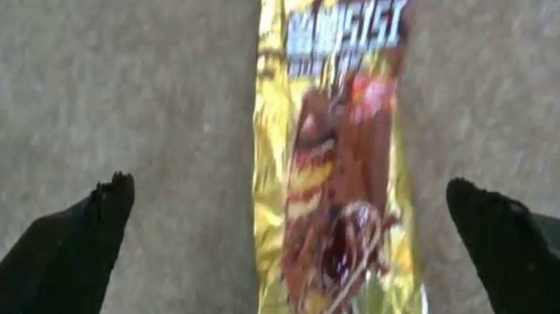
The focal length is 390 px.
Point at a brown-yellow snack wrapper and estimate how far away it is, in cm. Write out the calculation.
Pixel: (336, 189)
Endpoints: (253, 174), (408, 174)
Apparent size = 408 - 253 = 155 px
Physical size ≈ 7.0 cm
Distance = focal length * physical size / apparent size = 390 * 7.0 / 155 = 17.6 cm
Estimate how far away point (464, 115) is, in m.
0.19
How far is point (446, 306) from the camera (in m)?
0.17
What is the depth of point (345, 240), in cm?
16.2
